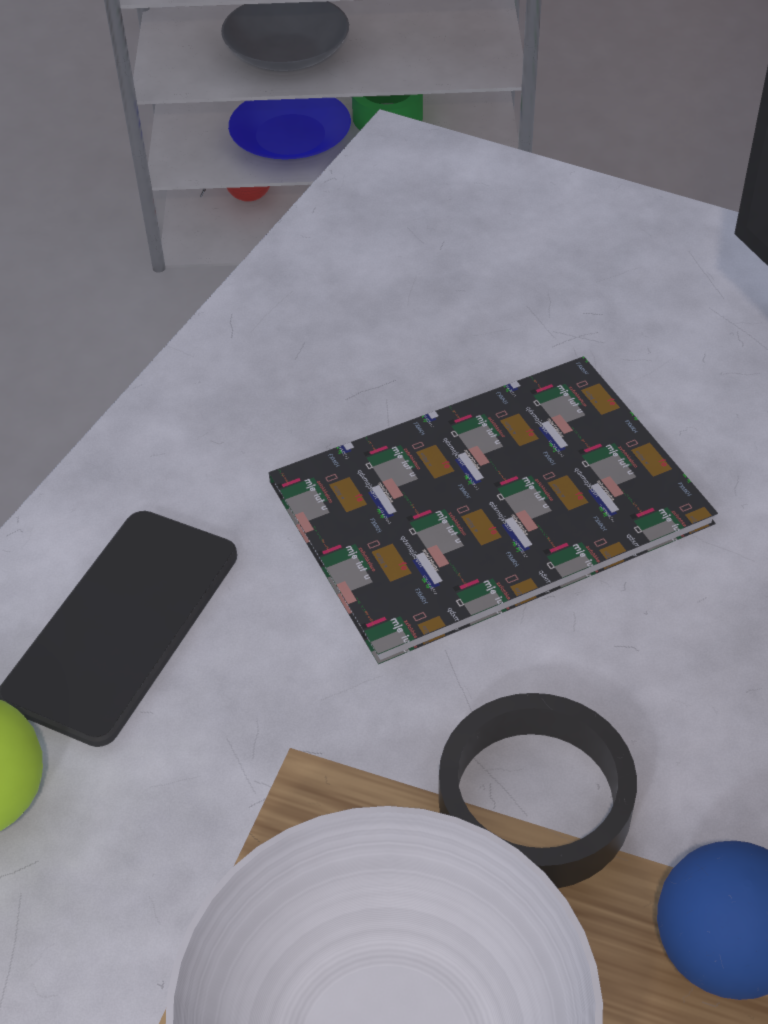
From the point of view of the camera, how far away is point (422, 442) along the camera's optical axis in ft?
2.83

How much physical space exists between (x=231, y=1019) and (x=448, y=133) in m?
0.68

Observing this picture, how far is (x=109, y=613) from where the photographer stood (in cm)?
78.8

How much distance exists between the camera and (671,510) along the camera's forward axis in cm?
82.4

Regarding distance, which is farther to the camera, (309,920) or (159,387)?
(159,387)

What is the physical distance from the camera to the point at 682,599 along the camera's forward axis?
796 mm

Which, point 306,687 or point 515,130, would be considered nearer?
point 306,687

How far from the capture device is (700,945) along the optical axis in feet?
2.01

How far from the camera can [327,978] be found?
65.5 centimetres

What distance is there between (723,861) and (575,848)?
0.246 ft

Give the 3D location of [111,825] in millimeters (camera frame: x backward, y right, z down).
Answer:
(-713, -132, 152)

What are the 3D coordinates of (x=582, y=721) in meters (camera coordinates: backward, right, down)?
(-0.718, 0.097, 0.102)

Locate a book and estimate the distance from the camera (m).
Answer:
(486, 506), 0.829 m

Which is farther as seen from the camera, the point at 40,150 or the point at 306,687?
the point at 40,150

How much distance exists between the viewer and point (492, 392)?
2.917 feet

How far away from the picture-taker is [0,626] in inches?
31.25

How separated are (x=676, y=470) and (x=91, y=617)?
0.34 metres

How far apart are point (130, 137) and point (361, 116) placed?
1.153 ft
